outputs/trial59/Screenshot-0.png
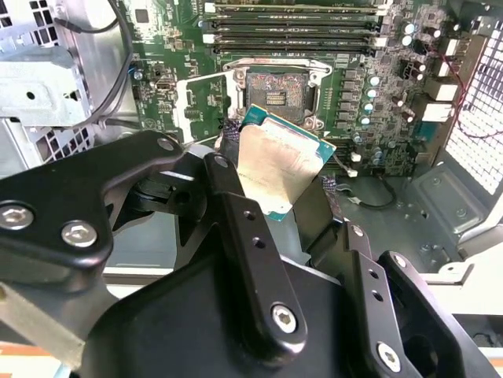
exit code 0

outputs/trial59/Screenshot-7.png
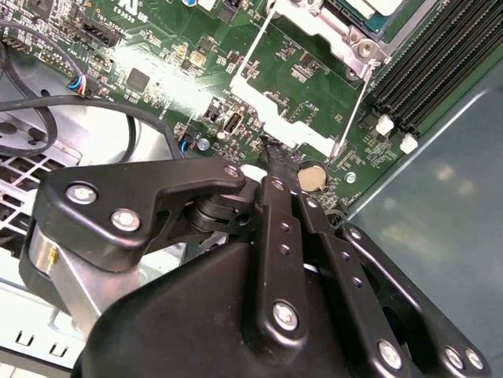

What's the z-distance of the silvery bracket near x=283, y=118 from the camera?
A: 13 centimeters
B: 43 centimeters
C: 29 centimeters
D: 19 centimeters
D
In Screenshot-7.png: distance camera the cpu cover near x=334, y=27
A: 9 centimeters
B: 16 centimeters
B
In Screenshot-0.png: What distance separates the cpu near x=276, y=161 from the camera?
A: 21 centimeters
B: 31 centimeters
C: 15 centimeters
C
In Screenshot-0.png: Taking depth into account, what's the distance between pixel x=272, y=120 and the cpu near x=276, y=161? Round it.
2 centimeters
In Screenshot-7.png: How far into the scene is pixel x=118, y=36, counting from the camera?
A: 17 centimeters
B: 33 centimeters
A
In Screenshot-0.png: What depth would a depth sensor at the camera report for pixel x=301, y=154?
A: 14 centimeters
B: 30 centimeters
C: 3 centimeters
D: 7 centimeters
A
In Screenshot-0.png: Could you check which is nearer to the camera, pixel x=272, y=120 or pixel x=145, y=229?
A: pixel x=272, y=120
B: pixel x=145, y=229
A
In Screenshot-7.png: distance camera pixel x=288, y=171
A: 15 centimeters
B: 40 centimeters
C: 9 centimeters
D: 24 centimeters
A
